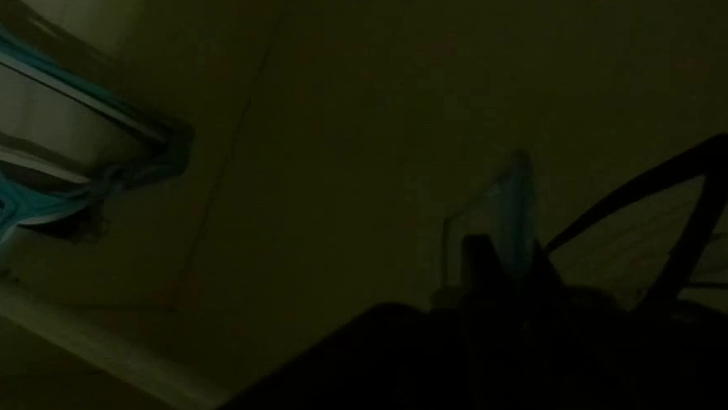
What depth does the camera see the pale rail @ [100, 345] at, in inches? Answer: 19 in
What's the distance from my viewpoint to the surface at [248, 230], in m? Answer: 0.90 m
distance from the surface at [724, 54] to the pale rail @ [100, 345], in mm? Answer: 729 mm
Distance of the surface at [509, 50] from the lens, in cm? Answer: 80 cm
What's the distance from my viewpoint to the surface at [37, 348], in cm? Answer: 71 cm
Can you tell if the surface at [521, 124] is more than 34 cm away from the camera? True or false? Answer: true
